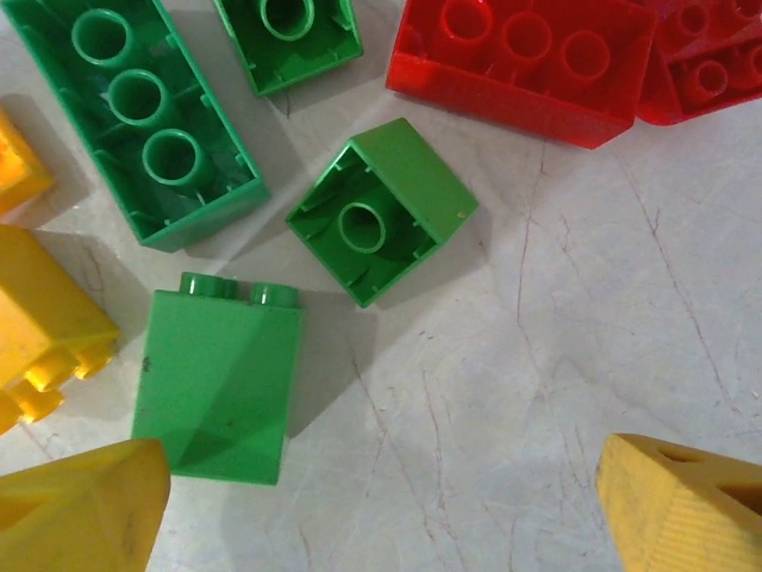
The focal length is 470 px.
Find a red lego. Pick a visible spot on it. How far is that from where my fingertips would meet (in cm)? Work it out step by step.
Where the fingertips would meet: pixel (382, 464), depth ≈ 9.3 cm
Red lego: pixel (551, 68), depth ≈ 12.1 cm
Ahead = object depth - fingertip depth = 12.1 - 9.3 = 2.8 cm
Right of the fingertips ≈ 4.4 cm
Down from the fingertips ≈ -9.2 cm
Distance = √(ahead² + right² + down²) = √(2.8² + 4.4² + (-9.2)²) = 10.6 cm
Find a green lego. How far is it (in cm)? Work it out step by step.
Pixel: (387, 203)
Edges: (321, 260), (437, 156)
Size in pixels = √((437 - 321)² + (260 - 156)²) = 156 px
Physical size ≈ 4.1 cm
Distance from the camera = focal length · physical size / size in pixels = 470 · 4.1 / 156 = 12.4 cm
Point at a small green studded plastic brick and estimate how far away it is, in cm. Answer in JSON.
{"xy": [287, 41], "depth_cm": 12.4}
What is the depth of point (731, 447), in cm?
14.2
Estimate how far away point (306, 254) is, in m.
0.132
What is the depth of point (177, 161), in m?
0.118
